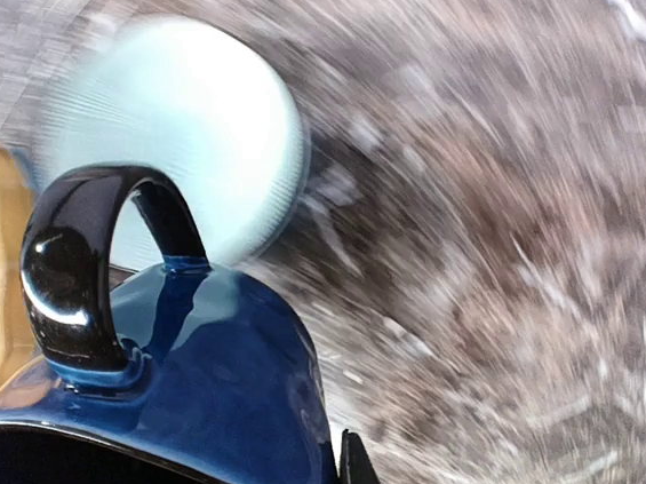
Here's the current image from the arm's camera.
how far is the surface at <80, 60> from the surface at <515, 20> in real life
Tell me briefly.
Roughly 0.323 metres.
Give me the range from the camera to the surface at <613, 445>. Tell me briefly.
The depth is 0.177 metres.
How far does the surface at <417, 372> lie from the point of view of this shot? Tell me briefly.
Looks like 0.204 metres.
